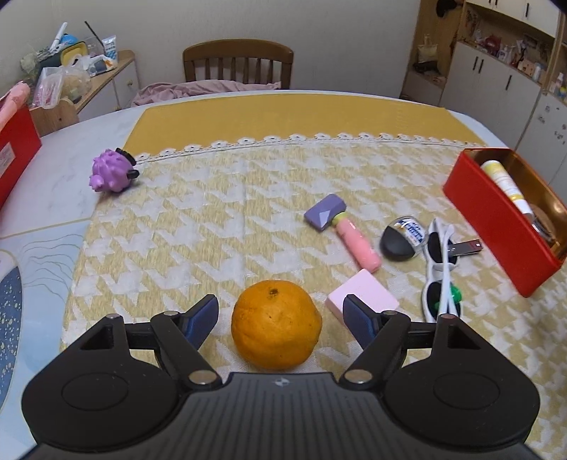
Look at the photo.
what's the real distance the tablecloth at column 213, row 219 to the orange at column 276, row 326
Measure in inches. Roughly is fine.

6in

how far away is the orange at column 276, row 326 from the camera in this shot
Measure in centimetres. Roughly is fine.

12cm

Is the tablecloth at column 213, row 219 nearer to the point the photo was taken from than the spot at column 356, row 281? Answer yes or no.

No

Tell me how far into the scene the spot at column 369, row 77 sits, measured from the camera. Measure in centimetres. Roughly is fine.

109cm

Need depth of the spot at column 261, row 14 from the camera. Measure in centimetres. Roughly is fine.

78cm

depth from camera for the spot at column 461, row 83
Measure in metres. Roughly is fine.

1.72m

